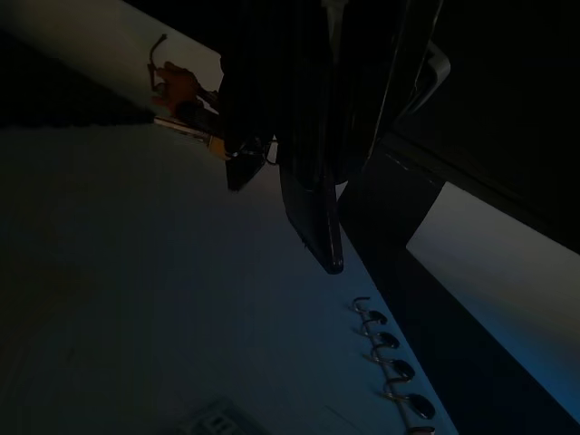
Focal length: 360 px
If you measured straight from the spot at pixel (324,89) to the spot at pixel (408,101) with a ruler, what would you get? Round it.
2 centimeters.

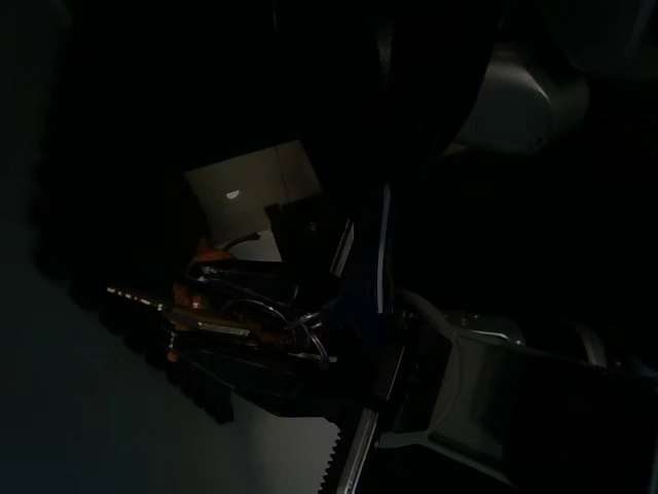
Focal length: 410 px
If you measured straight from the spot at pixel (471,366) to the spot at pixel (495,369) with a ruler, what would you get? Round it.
1 centimeter.

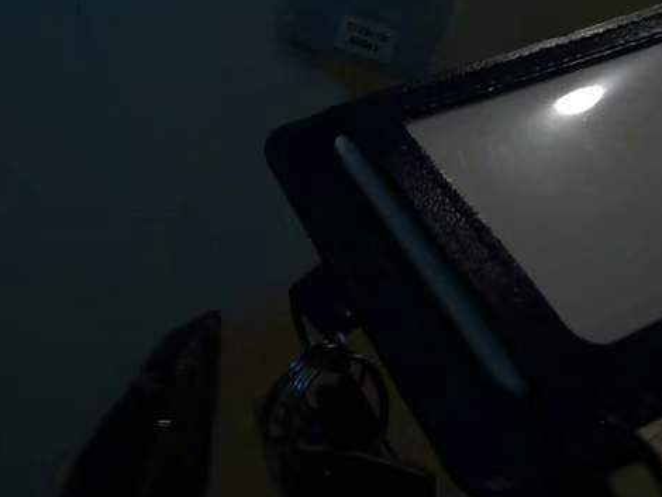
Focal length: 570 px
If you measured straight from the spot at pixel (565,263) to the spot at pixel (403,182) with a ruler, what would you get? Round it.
3 centimeters.

